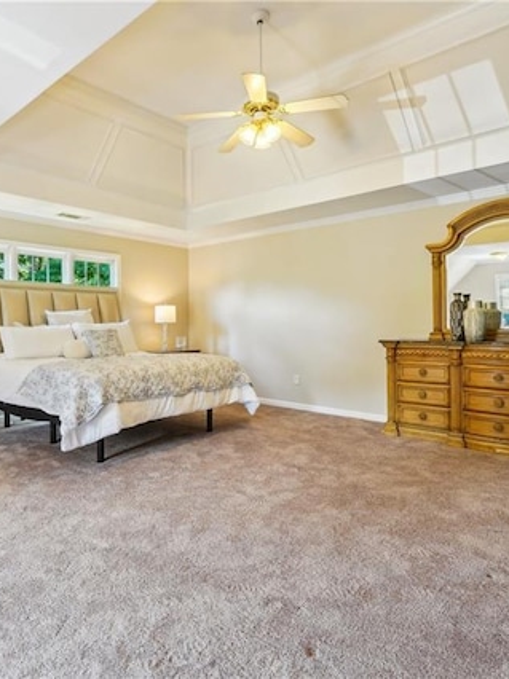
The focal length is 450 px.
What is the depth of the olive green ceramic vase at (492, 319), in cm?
425.0
